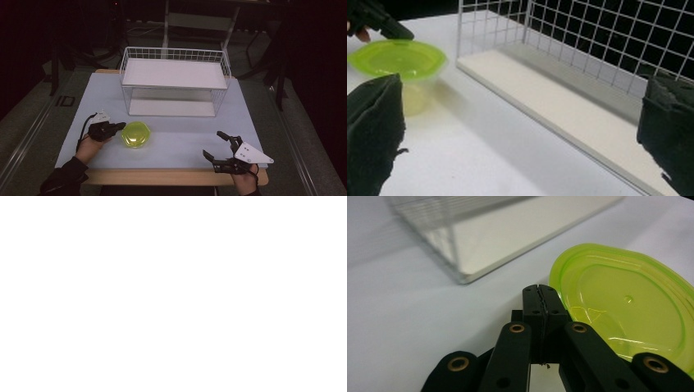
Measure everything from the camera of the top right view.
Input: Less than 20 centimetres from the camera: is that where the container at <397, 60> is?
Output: no
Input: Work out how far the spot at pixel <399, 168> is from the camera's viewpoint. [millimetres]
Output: It's about 283 millimetres away.
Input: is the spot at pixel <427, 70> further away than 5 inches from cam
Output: yes
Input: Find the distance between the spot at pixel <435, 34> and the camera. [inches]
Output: Roughly 22.9 inches.
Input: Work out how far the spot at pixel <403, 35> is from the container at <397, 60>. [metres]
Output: Somewhere around 0.062 metres.
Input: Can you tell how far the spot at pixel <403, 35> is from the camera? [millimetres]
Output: Roughly 386 millimetres.
